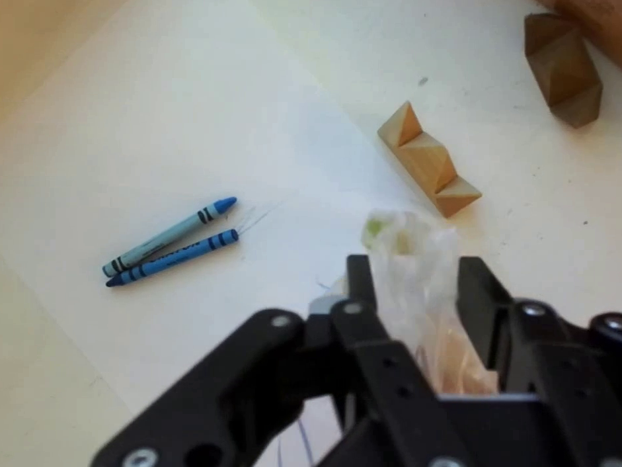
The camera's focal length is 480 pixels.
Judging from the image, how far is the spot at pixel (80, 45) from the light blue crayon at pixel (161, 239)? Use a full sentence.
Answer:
The 3D distance between the spot at pixel (80, 45) and the light blue crayon at pixel (161, 239) comes to 12.8 centimeters.
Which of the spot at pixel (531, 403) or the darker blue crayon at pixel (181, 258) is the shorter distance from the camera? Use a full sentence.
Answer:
Comparing how far the spot at pixel (531, 403) and the darker blue crayon at pixel (181, 258) are from the camera, the nearer is the spot at pixel (531, 403).
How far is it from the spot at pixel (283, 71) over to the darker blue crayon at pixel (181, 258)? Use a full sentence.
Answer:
The real-world distance between the spot at pixel (283, 71) and the darker blue crayon at pixel (181, 258) is approximately 12.5 centimeters.
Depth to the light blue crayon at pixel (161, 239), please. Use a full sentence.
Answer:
The distance between the lens and the light blue crayon at pixel (161, 239) is 28.8 centimeters.
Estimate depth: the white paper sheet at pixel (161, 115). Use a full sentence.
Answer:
The camera is separated from the white paper sheet at pixel (161, 115) by 29.3 centimeters.
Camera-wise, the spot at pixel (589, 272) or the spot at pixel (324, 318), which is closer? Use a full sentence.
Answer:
From the camera's viewpoint, the closer of the spot at pixel (589, 272) and the spot at pixel (324, 318) is the spot at pixel (324, 318).
